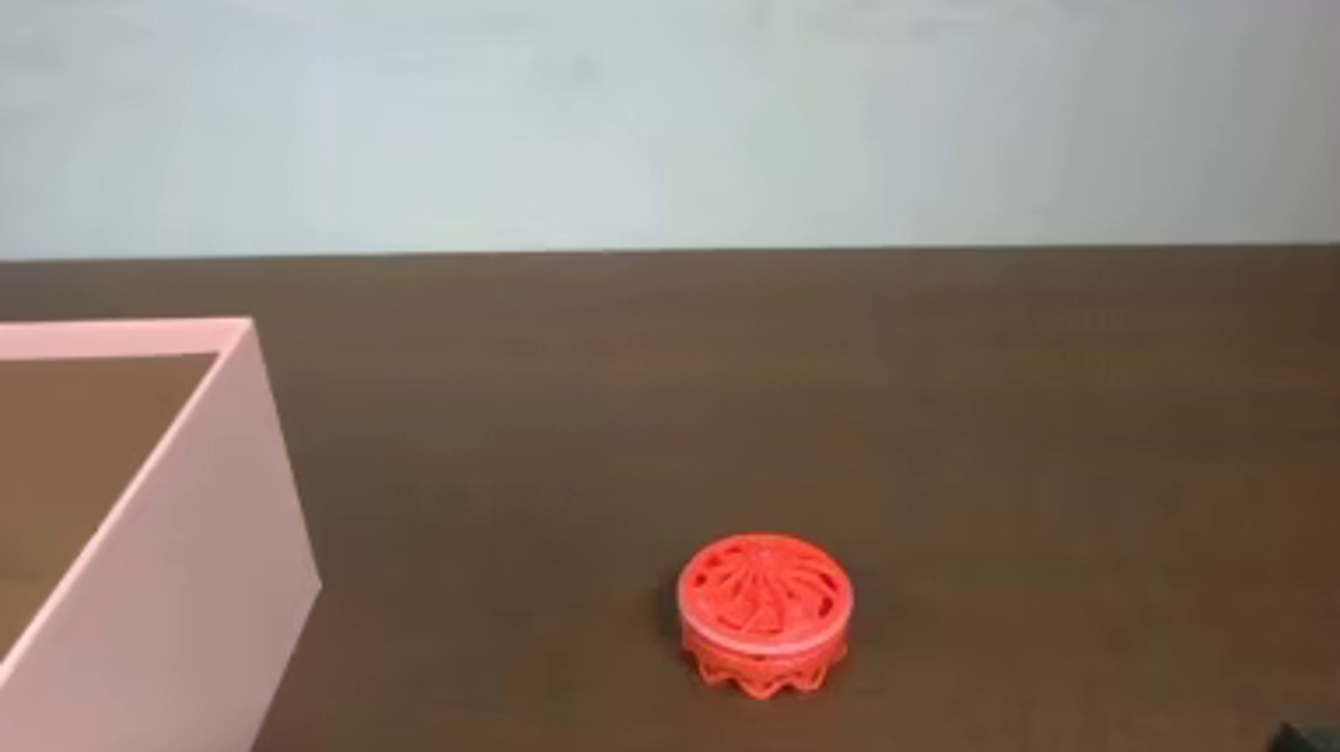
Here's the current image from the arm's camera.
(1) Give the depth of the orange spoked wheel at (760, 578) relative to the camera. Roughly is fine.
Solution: 35 cm
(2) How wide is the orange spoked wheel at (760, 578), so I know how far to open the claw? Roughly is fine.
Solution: 5 cm
